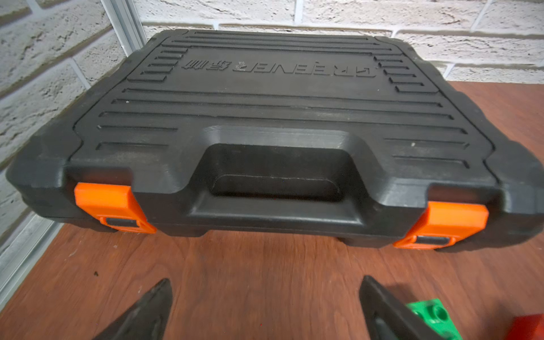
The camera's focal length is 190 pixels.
[request] which is nearer, the spot at (41, 15) or the spot at (352, 203)
[reply] The spot at (352, 203).
[request] Camera distance of the spot at (456, 252)?
[reply] 15.6 centimeters.
[request] What's the 3D distance the spot at (350, 246) to the spot at (352, 203)?
[reply] 5.7 centimeters.
[request] Are the camera and the spot at (121, 143) separated by more than 23 centimeters?
[reply] No.
